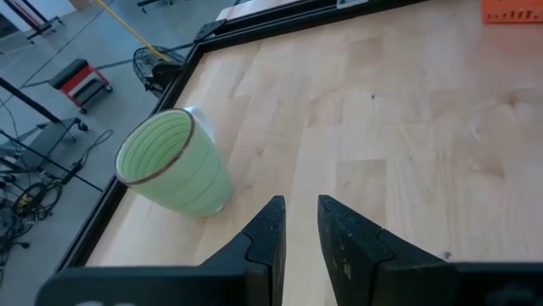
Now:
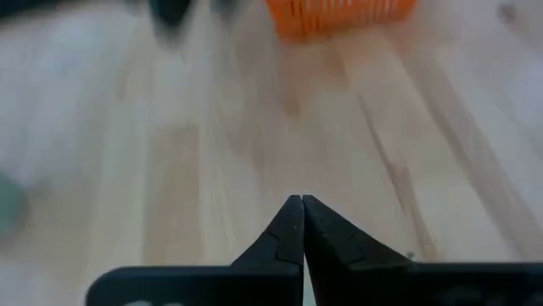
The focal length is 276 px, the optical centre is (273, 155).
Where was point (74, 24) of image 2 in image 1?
[274, 55]
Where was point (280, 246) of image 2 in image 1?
on the gripper
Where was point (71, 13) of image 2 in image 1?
[272, 46]
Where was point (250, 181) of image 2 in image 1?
[442, 232]
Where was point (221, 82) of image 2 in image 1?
[412, 129]
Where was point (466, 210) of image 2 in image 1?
out of view
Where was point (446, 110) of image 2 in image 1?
out of view
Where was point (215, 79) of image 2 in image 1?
[406, 125]
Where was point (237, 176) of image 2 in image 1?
[427, 223]
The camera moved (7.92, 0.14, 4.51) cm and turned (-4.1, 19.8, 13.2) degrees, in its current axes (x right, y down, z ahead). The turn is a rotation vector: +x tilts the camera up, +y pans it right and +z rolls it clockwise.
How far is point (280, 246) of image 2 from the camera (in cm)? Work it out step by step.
In image 1: it moves with the camera, so can't triangulate
Depth ≈ 6.5 cm
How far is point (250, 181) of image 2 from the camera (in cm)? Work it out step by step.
In image 1: (442, 232)
Lens distortion: small
Without the rotation = (442, 232) rotated by (4.1, -19.8, -13.2) degrees = (338, 178)
Shift in x = 338 − 250 = 88 px
Pixels from centre = 338 − 273 = 65 px
Depth = (focal length × move right − pixels from centre × move ahead) / shift = (276 × 7.92 − 65 × 4.51) / 88 = (2185.92 − 293.15) / 88 = 1892.77 / 88 = 21.5 cm
